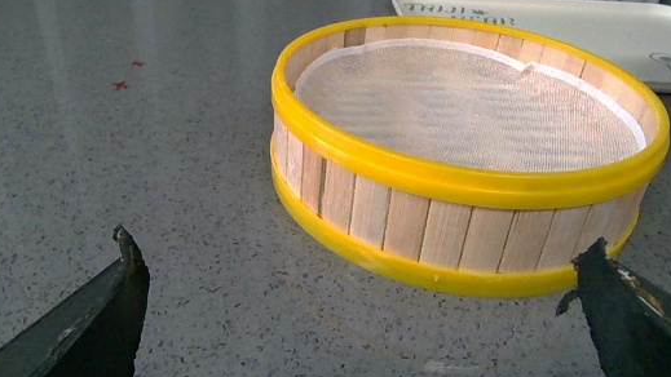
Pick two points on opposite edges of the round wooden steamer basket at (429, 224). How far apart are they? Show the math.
Real size ≈ 18.2 cm
Edge pixels: (273, 133), (648, 180)
Size in the image = sqrt((648 - 273)^2 + (180 - 133)^2) = 378 px
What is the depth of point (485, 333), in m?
0.221
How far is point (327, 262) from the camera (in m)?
0.255
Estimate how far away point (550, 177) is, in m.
0.211
